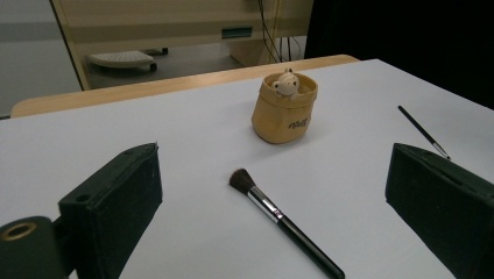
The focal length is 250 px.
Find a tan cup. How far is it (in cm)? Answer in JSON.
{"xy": [282, 113], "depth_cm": 32.5}
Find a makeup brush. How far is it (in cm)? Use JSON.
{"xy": [242, 183], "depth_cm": 27.9}
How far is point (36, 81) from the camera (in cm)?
117.3
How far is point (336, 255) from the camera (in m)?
0.234
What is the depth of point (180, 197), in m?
0.272
